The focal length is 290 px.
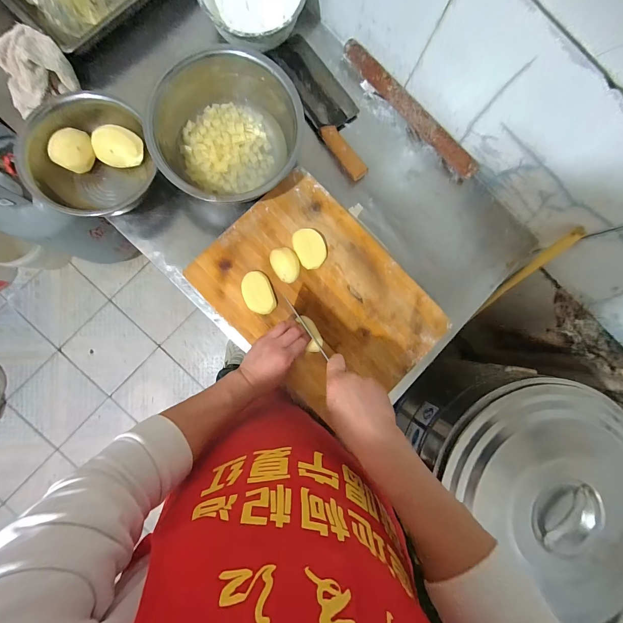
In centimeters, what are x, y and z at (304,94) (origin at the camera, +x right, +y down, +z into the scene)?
(-1.6, -44.0, 59.1)

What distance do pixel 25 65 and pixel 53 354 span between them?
1173 millimetres

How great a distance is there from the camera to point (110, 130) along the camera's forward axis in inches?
20.01

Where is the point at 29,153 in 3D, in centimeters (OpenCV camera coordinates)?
(-48.1, -26.8, 47.8)

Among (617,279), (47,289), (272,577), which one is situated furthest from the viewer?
(47,289)

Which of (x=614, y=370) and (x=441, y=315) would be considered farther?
(x=614, y=370)

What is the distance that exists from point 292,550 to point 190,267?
1.503 feet

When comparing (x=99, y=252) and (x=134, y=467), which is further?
(x=99, y=252)

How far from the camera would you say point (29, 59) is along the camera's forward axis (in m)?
0.468

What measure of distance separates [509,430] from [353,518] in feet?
1.424

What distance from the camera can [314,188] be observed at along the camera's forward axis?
57.0 centimetres

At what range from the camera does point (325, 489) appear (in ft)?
1.056

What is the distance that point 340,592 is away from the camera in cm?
21.6

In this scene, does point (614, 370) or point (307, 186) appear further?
point (614, 370)

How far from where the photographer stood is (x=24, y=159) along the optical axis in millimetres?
469

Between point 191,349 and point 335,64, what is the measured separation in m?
1.142

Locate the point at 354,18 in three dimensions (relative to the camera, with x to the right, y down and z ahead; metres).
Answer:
(0.079, -0.552, 0.552)

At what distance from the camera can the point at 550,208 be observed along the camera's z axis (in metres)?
0.563

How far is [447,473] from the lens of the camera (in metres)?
0.567

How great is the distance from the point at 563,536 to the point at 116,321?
1.562 m

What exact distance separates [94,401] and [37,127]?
1.153m

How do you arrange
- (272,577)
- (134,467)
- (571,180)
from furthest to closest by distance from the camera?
(571,180), (134,467), (272,577)

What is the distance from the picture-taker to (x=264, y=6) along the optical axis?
1.891 feet
